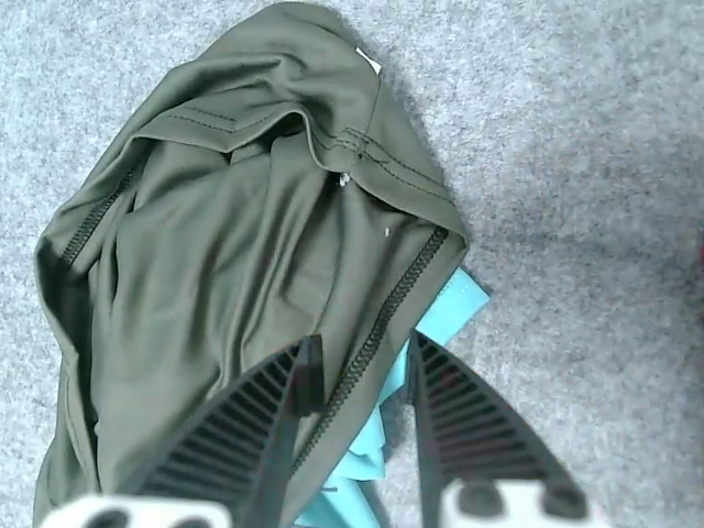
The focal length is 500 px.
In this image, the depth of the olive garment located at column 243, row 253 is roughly 19.7 centimeters.
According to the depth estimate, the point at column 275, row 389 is 10.9 centimeters from the camera.
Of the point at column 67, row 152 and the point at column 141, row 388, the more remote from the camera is the point at column 67, row 152.
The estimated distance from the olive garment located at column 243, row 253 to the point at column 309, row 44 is 9.6 centimeters.
